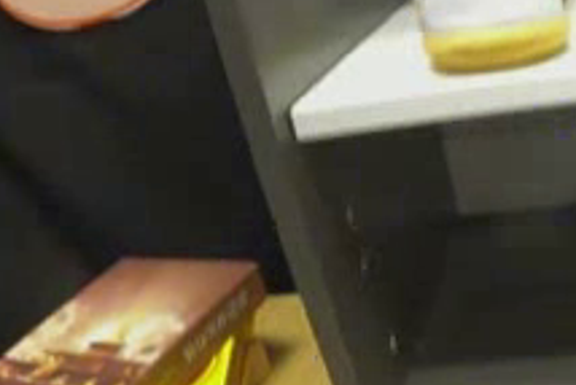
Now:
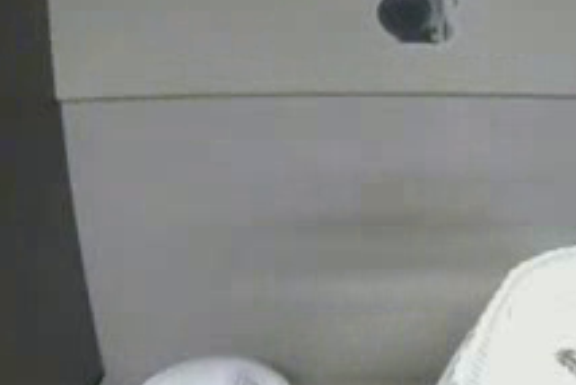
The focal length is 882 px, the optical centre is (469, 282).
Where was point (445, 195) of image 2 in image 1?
out of view
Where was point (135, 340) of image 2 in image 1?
out of view
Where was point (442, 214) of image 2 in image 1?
out of view
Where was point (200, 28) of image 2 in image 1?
out of view
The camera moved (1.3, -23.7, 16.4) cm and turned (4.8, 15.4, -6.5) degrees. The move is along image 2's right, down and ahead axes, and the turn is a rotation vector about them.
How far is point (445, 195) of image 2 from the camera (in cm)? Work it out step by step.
Same point in image 1: out of view, so can't triangulate
Depth by eye ≈ 37.7 cm
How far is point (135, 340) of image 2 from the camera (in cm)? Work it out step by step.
Same point in image 1: out of view, so can't triangulate
Depth by eye ≈ 40.5 cm
